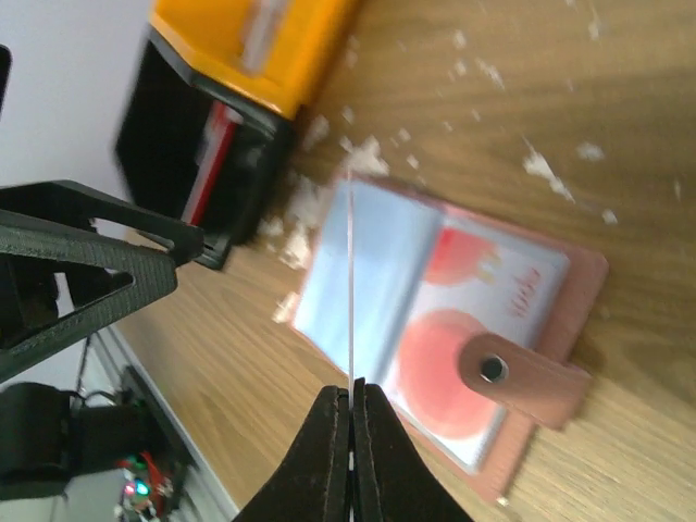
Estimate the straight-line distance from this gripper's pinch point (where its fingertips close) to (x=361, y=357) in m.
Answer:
0.123

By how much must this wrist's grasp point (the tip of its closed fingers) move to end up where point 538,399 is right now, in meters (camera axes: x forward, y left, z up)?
(0.047, -0.064, -0.013)

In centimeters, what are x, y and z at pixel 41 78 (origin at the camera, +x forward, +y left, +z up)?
(54.9, 40.2, 24.0)

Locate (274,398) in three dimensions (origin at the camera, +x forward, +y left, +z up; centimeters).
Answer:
(28.7, 5.1, -9.2)

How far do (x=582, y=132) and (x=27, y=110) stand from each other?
65.6cm

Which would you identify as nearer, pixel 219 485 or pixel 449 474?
pixel 449 474

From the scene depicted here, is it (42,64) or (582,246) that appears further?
(42,64)

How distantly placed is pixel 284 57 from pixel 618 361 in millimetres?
233

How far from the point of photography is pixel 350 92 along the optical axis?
268 millimetres

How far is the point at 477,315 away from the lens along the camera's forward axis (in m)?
0.174

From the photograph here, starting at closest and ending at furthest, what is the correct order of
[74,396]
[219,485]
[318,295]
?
[318,295] → [219,485] → [74,396]

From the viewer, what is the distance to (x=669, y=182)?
13.9 centimetres

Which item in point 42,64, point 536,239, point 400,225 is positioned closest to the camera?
point 536,239

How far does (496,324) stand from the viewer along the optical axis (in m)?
0.168

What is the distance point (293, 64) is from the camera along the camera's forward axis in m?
0.256

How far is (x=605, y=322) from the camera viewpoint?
0.147 metres

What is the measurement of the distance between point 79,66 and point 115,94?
5.1cm

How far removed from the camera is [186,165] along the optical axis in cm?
41.4

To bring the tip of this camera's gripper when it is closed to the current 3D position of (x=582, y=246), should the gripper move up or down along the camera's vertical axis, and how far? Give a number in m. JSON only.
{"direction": "up", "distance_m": 0.039}

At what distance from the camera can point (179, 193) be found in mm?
366

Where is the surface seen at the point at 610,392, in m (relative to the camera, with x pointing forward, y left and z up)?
(0.143, -0.089, -0.044)

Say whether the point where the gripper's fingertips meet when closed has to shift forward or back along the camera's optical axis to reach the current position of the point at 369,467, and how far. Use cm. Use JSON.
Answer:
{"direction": "back", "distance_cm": 3.3}

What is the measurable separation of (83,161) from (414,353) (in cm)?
60.2

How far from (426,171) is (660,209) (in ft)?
0.337

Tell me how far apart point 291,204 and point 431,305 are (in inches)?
5.73

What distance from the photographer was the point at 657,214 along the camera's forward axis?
0.460ft
